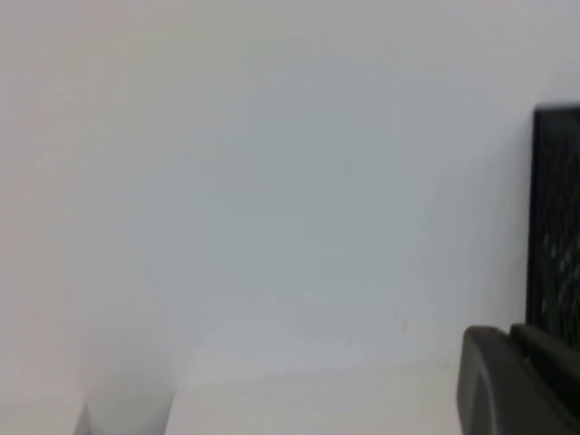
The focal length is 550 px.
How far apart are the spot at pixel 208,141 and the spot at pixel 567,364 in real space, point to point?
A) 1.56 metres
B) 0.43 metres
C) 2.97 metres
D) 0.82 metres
B) 0.43 metres

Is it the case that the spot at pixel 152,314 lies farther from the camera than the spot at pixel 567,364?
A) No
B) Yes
B) Yes

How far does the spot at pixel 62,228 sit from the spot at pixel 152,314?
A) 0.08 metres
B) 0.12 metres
B) 0.12 metres

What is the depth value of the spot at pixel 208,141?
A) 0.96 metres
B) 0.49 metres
B) 0.49 metres

